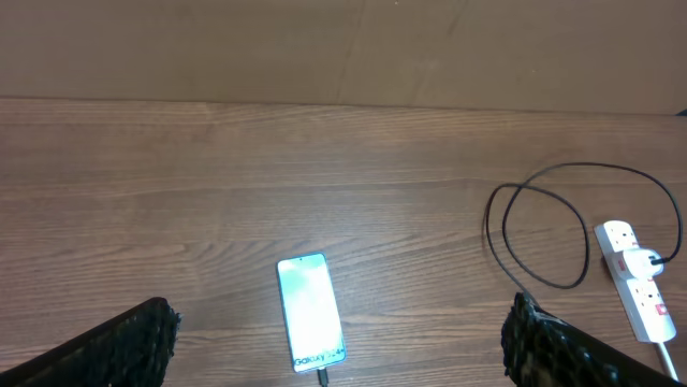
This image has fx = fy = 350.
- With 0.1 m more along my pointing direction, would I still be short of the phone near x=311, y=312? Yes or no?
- Yes.
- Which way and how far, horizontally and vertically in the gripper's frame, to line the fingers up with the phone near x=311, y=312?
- Left: 0.048 m and down: 0.306 m.
